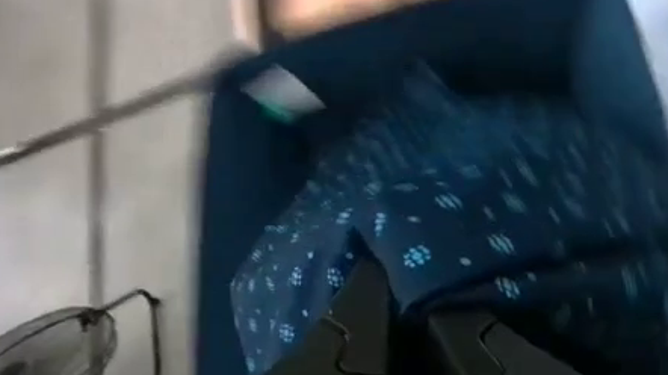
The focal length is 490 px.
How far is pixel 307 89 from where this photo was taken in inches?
14.54

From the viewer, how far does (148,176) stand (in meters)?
1.748

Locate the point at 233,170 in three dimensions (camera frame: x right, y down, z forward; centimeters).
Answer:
(-7.0, -1.2, 35.2)

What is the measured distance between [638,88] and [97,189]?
1927 mm

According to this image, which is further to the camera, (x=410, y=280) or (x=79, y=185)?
(x=79, y=185)

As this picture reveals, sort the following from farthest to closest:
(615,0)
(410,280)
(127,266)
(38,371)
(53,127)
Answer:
(53,127), (127,266), (38,371), (615,0), (410,280)

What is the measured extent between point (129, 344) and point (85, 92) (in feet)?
3.463

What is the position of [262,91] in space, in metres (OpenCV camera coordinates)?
(-0.053, -0.072, 0.374)

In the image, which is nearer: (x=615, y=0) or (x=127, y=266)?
(x=615, y=0)

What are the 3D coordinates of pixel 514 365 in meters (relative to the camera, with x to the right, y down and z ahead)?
(0.023, 0.022, 0.059)

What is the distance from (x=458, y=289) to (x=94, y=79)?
2.219 meters

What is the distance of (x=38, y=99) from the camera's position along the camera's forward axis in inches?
86.21

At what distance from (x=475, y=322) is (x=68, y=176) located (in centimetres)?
217.2

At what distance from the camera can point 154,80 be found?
1.843 m

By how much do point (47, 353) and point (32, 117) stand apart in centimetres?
132.9

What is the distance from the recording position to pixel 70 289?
1827mm

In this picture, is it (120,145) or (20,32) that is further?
(20,32)

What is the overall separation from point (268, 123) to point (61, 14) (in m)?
2.291

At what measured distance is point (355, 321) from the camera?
72 mm

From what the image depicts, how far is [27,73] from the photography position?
226.8 centimetres

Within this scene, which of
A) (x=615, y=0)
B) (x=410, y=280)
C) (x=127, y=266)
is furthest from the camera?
(x=127, y=266)

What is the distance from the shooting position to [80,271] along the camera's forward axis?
1.817 meters

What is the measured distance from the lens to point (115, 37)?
79.17 inches
